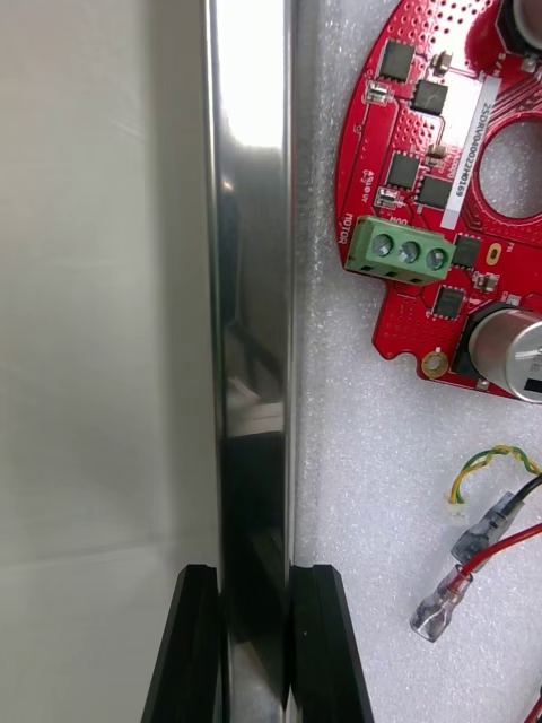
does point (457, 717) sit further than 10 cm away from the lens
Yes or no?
yes

